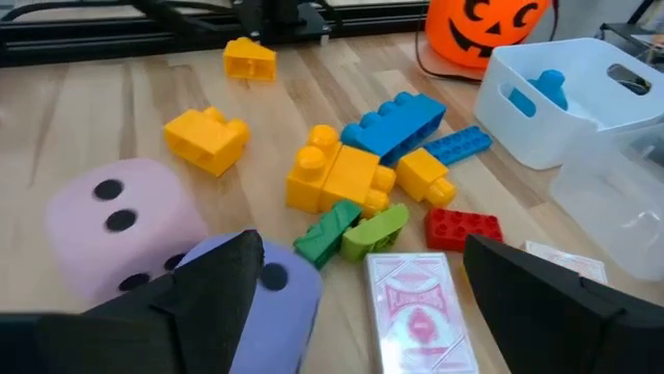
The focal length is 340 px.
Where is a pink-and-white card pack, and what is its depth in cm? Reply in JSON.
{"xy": [422, 341], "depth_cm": 23.2}
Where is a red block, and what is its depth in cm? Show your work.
Position in the image: (450, 224)
Endpoints: (425, 227), (502, 236)
Size in the image = √((502 − 425)² + (236 − 227)²) = 78 px
Real size ≈ 6.8 cm
Distance = focal length × real size ÷ size in the image = 340 × 6.8 ÷ 78 = 29.6 cm
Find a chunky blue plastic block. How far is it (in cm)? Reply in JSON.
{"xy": [390, 131], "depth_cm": 35.3}
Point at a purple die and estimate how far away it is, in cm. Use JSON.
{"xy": [277, 330], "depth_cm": 16.7}
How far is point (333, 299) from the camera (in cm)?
26.2
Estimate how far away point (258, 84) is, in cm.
43.4
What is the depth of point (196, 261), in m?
0.082
